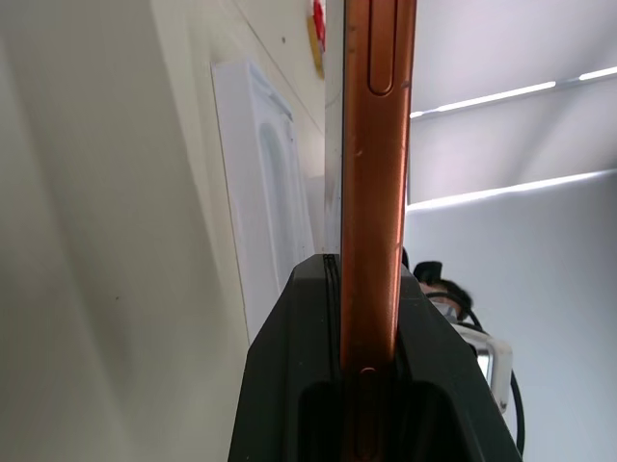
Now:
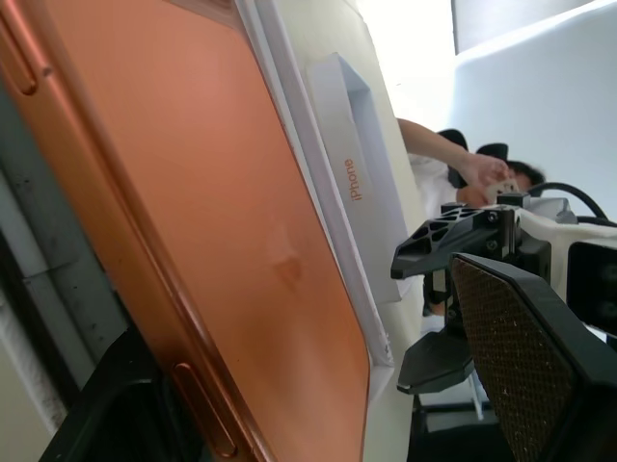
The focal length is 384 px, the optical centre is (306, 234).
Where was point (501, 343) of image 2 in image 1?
on the gripper
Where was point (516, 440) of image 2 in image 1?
on the gripper
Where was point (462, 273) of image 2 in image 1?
on the gripper
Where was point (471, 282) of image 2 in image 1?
on the gripper
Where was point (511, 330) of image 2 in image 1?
on the gripper
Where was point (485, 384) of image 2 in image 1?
on the gripper
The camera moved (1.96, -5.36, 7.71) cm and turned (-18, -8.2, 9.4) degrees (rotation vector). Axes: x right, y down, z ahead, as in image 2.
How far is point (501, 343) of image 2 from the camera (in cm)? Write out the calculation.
Same point in image 1: it moves with the camera, so can't triangulate
Depth ≈ 7.4 cm
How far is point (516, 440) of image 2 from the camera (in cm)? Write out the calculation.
Same point in image 1: it moves with the camera, so can't triangulate
Depth ≈ 6.9 cm
